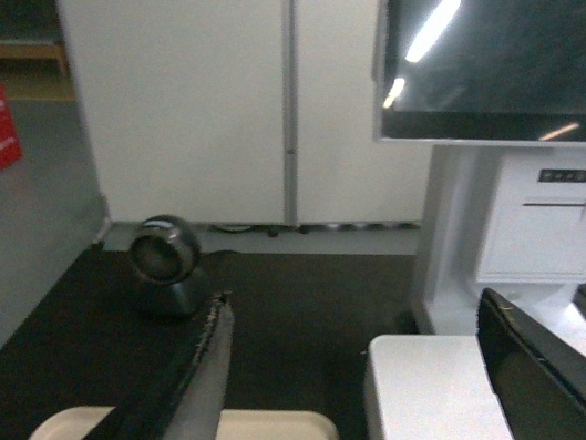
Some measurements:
The surface at 407,435 or the surface at 217,304, which one's closer? Answer: The surface at 217,304
So how far away from us is the surface at 93,264 in this picture? (Unit: centimetres) Answer: 71.4 cm
Tell me the depth offset from the surface at 196,339 to the surface at 377,423. (Unit: centimetres) Answer: 30.4 cm
Give an estimate of the distance between the surface at 196,339 and the surface at 377,423. (Unit: centimetres) Answer: 35.4 cm
Give an estimate of the distance between the surface at 471,251 and the surface at 407,435. (Unit: centimetres) Answer: 20.1 cm
How far would I have to move to get from the surface at 258,433 to the surface at 93,264 in a straight line? (Unit: centimetres) Answer: 41.0 cm
Checking: how far is the surface at 258,433 from my camera right now? (Unit: centimetres) Answer: 45.1 cm
what is distance of the surface at 471,251 to the camera
(Unit: centimetres) Answer: 46.4 cm
